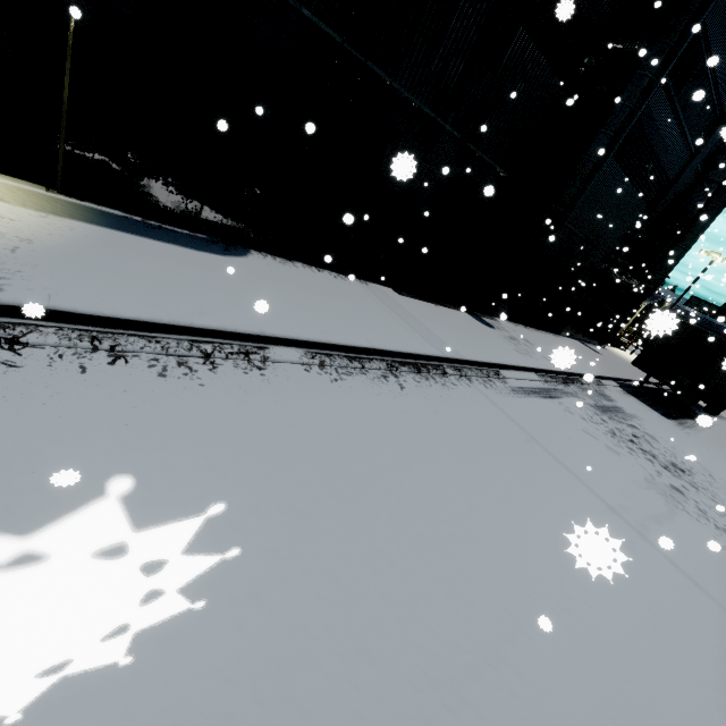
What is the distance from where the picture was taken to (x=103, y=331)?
14.7 ft

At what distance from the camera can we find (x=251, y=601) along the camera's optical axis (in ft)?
9.02

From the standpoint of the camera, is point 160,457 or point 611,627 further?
point 611,627

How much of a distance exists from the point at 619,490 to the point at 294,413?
23.0 ft

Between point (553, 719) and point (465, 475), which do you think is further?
point (465, 475)

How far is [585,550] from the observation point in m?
1.21

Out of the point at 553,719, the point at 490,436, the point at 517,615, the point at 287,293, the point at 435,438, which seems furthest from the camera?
the point at 287,293

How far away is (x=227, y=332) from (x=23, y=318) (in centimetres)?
225

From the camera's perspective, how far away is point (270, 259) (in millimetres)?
9398

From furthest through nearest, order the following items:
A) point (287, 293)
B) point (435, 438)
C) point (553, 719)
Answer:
point (287, 293) > point (435, 438) > point (553, 719)

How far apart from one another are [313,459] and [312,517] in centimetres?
79

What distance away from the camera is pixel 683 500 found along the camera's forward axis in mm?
8578

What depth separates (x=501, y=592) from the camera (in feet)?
12.7

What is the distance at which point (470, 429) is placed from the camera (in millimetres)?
6801

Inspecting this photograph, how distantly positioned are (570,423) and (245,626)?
9.59 m

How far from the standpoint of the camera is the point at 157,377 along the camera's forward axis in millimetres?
4316

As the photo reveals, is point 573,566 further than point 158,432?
Yes

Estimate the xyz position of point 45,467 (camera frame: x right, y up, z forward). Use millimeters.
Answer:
(-2535, -839, 2902)

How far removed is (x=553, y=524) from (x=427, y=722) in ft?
11.9

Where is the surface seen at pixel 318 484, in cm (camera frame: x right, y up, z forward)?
(-49, -134, 400)

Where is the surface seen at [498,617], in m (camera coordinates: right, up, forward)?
(1.34, -2.51, 3.58)

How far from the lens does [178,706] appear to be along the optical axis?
2111 millimetres

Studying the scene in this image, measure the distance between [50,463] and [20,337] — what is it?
1.76 meters
